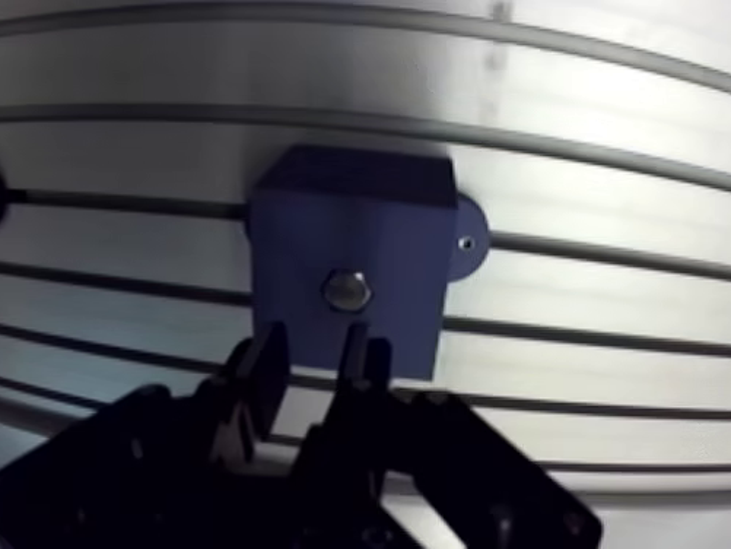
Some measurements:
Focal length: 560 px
(1) Can I get the width of the bolt at (346, 291) (millimeters)? Roughly is fine. Answer in JSON.
Solution: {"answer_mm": 18}
(2) What is the depth value of the bolt at (346, 291) (millimeters)? Roughly is fine. Answer in JSON.
Solution: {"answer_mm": 206}
